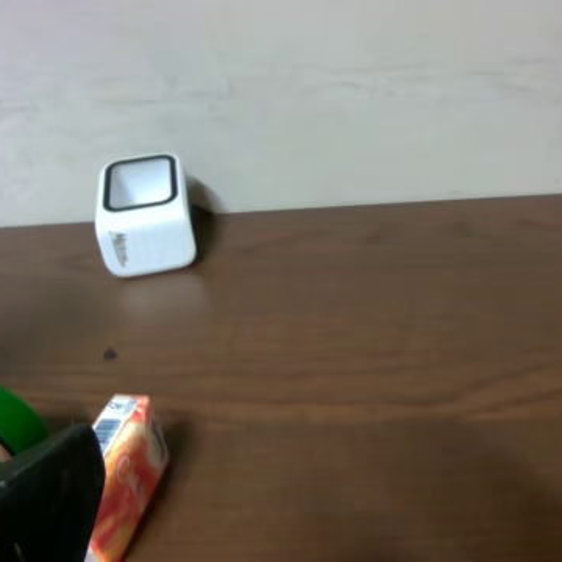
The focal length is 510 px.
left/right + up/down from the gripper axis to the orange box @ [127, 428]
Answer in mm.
114 mm left and 104 mm down
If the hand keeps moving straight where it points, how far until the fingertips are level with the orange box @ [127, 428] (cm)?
approximately 12.9 cm
